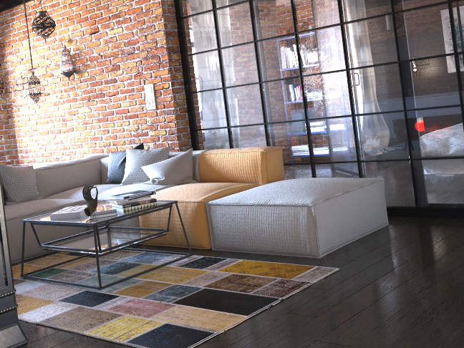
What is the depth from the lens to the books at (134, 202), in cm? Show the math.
Opposite edges: (112, 205), (156, 201)
Physical span across the line of sight ≈ 30.1 cm
Span in the image = √((156 − 112)² + (205 − 201)²) = 44 px
Focal length ≈ 630 px
Depth = focal length × physical span / span in the image = 630 × 30.1 / 44 = 431.0 cm
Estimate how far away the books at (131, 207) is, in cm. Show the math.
Opposite edges: (112, 207), (156, 203)
Physical span across the line of sight ≈ 30.4 cm
Span in the image = √((156 − 112)² + (207 − 203)²) = 44 px
Depth = focal length × physical span / span in the image = 630 × 30.4 / 44 = 435.3 cm
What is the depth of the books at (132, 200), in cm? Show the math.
Opposite edges: (115, 203), (155, 199)
Physical span across the line of sight ≈ 27.6 cm
Span in the image = √((155 − 115)² + (203 − 199)²) = 40 px
Depth = focal length × physical span / span in the image = 630 × 27.6 / 40 = 434.7 cm
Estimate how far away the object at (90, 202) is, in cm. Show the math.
Opposite edges: (87, 185), (90, 216)
Physical span across the line of sight ≈ 19.4 cm
Span in the image = √((90 − 87)² + (216 − 185)²) = 31 px
Depth = focal length × physical span / span in the image = 630 × 19.4 / 31 = 394.3 cm
